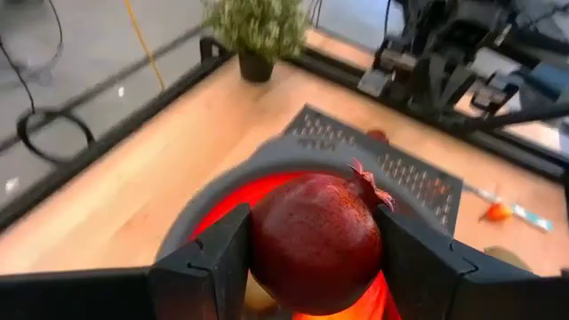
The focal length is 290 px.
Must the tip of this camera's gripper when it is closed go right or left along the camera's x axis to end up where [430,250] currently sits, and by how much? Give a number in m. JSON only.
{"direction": "right", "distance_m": 0.025}

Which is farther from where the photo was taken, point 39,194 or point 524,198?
point 524,198

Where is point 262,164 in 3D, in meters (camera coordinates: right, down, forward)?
(-0.018, 0.001, 0.218)

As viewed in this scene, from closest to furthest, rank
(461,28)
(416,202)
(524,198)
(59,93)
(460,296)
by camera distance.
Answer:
(460,296) → (416,202) → (461,28) → (524,198) → (59,93)

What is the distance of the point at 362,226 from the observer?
91 millimetres

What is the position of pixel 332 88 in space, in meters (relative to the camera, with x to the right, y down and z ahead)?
(0.104, -0.168, 0.650)

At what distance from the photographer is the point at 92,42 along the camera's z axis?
2.048 meters

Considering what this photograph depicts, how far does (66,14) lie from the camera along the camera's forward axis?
2195 millimetres

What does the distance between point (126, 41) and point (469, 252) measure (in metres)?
2.554

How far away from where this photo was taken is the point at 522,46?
787 millimetres

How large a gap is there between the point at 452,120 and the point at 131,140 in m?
0.621

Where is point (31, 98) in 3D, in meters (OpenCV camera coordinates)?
(-1.483, -0.376, 1.654)

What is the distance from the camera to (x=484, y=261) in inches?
2.49

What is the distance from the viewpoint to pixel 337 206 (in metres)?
0.092

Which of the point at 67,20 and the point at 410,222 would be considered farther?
the point at 67,20

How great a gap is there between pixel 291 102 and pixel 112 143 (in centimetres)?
33.7

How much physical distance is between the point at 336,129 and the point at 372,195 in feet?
1.536

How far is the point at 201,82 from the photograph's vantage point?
602 millimetres

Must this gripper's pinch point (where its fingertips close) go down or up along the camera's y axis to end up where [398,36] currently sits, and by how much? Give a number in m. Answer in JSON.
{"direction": "up", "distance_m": 0.196}

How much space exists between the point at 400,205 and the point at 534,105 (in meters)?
0.480

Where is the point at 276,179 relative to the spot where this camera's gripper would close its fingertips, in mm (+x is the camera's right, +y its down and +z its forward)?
(-18, -6, 118)

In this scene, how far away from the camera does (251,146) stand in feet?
1.693

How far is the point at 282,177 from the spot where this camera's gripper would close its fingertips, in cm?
12.0

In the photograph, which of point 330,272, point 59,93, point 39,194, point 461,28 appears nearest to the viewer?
point 330,272

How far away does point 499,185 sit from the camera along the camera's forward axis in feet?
1.760

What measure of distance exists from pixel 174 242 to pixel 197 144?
13.72 inches

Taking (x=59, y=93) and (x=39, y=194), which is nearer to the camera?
(x=39, y=194)
